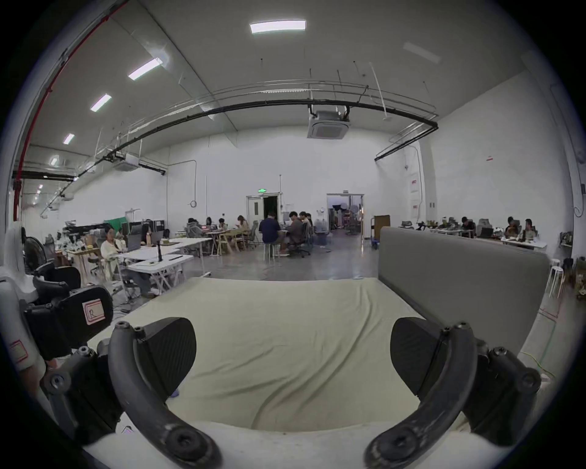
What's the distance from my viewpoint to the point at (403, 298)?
107.2 centimeters.
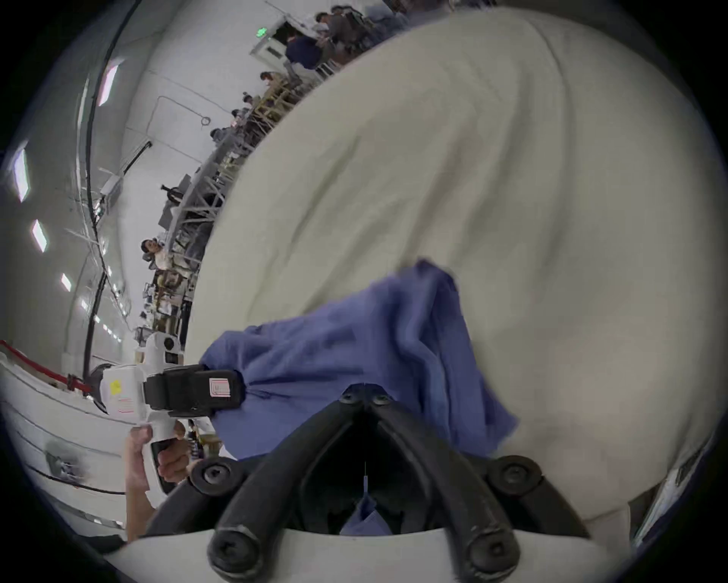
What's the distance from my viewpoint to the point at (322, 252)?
29.5 centimeters.
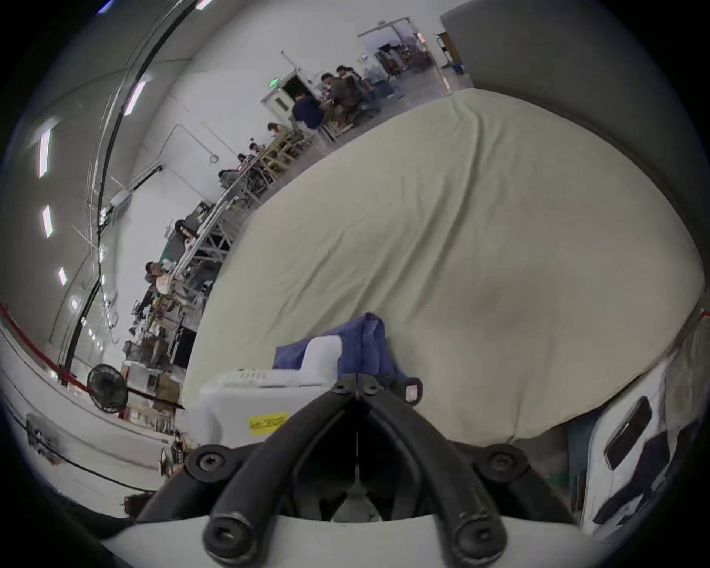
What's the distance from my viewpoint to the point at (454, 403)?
24.9 centimeters.
